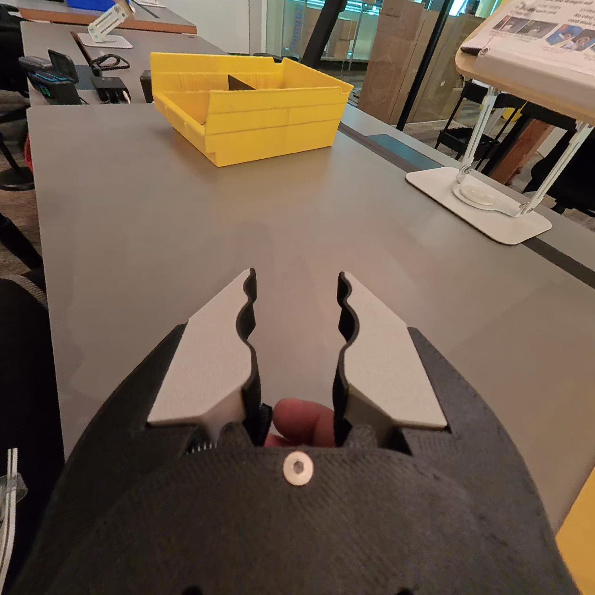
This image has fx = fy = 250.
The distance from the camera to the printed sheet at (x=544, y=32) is 33 centimeters.
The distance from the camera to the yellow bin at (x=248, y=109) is 37 centimeters.
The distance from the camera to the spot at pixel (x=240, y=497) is 5 centimeters.
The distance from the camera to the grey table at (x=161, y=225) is 30 centimeters.
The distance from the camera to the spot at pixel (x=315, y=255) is 31 centimeters.
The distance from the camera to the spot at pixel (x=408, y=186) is 46 centimeters.
